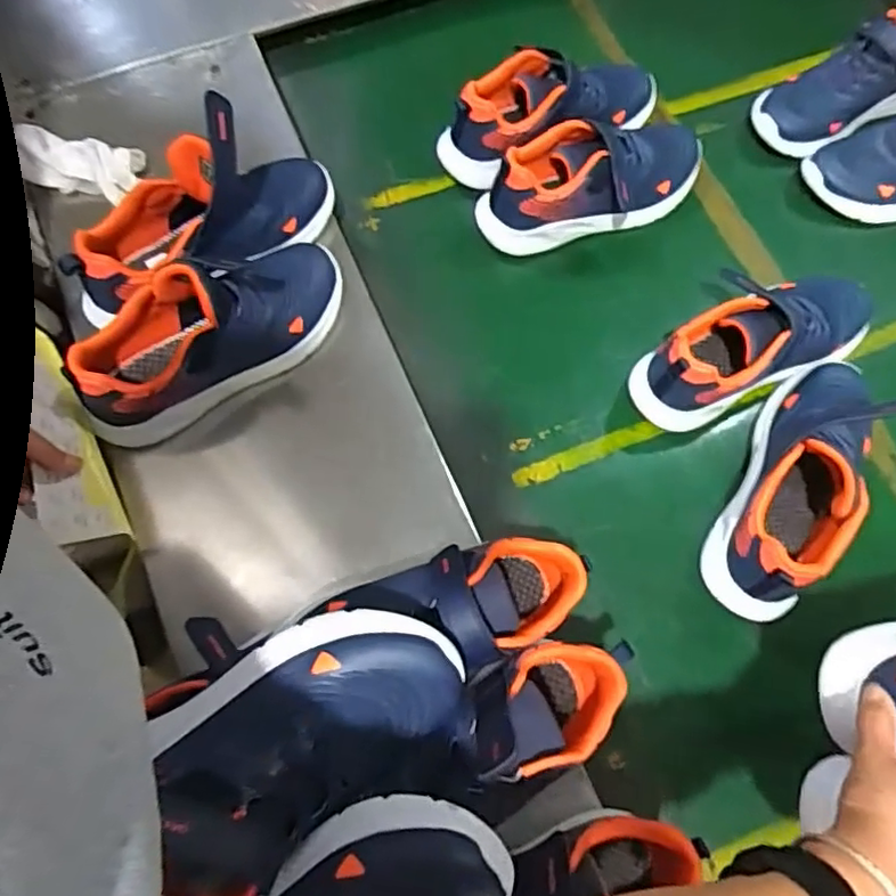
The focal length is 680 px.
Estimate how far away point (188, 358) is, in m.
0.536
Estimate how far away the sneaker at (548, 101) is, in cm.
74.2
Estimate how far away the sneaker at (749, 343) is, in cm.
64.0
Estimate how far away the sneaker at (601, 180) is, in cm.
71.0
